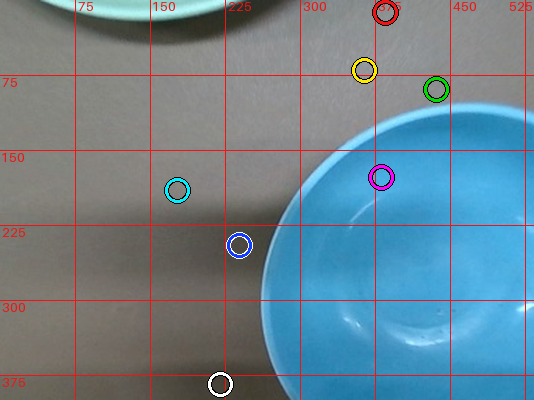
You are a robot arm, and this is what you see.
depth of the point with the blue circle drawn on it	23.8 centimeters.
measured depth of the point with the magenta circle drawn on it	20.8 centimeters.
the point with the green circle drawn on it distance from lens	22.5 centimeters.
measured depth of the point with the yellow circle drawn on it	22.6 centimeters.
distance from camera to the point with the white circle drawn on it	24.6 centimeters.
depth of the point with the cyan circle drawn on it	23.7 centimeters.
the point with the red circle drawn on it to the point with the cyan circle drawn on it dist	11.3 centimeters.
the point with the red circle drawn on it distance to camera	22.3 centimeters.
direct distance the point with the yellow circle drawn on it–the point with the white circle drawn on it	15.3 centimeters.
